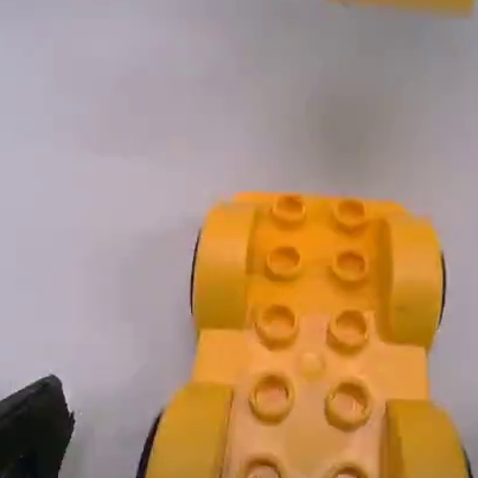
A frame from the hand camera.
how much to move the arm left or right and up or down so it lines up with the paler yellow block near column 306, row 412
[millimetres]
3 millimeters to the right; 2 millimeters down
